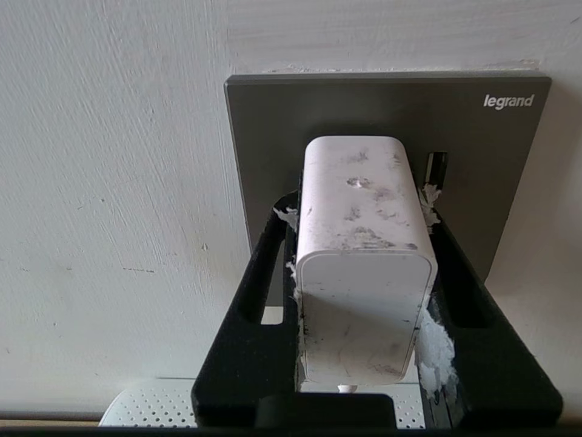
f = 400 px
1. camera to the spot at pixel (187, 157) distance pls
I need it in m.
0.124 m
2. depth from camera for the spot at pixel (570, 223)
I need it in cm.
12.8 cm
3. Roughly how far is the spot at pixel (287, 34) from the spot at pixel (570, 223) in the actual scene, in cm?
11.1 cm
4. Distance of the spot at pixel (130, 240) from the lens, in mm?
152 mm
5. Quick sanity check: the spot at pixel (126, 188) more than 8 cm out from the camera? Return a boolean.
true
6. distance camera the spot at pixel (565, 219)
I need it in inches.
5.0 in
